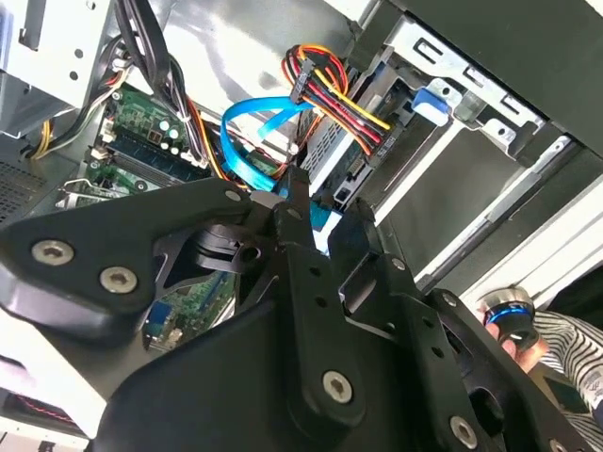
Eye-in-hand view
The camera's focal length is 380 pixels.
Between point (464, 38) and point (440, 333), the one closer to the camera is point (440, 333).
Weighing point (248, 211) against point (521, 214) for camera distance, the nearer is point (248, 211).
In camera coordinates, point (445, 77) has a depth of 0.161 m.
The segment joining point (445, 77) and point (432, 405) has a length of 0.139 m.
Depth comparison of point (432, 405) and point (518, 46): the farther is point (518, 46).
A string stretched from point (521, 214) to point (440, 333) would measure 0.124 m.
